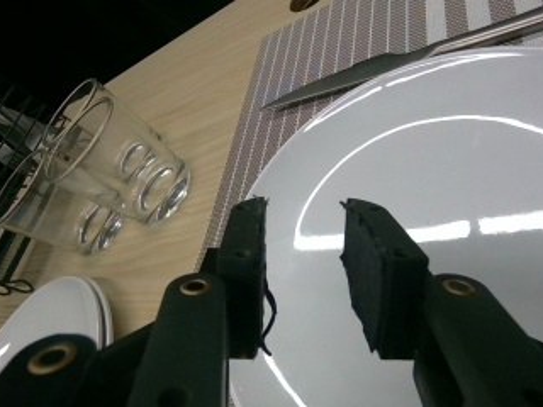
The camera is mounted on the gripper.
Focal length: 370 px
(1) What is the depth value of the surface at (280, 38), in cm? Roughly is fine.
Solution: 34 centimeters from the camera.
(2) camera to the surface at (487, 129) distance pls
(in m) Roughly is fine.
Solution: 0.16 meters, roughly.
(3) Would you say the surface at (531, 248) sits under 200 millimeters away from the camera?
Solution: Yep
